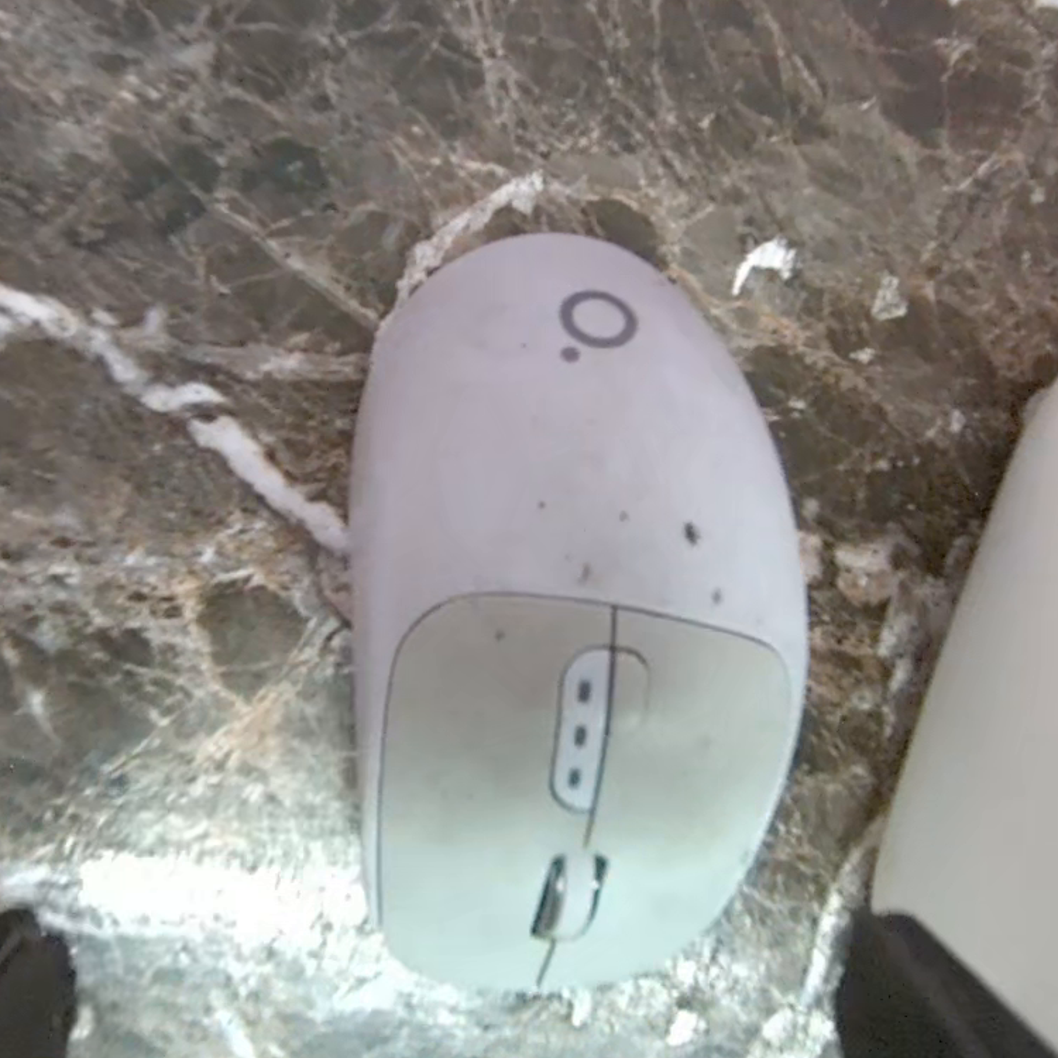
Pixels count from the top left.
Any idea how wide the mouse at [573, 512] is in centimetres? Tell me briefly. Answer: The mouse at [573, 512] measures 6.1 centimeters across.
